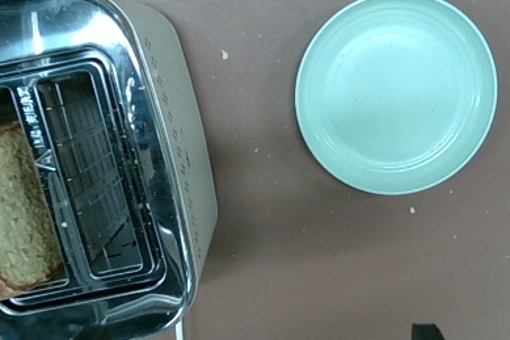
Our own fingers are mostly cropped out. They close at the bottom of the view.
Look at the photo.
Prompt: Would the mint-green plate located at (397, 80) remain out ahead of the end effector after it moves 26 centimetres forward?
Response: yes

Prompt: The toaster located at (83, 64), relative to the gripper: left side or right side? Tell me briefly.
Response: Left, no doubt.

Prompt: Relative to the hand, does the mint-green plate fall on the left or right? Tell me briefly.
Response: Right, judging by the image.

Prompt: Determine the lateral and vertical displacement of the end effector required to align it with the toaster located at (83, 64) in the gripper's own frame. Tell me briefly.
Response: Move the gripper 12.3 centimetres left and 9.7 centimetres up.

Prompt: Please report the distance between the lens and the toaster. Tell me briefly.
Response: About 31.7 centimetres.

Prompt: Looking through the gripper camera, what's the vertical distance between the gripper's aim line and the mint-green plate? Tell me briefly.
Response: I'd say 9.3 centimetres up.

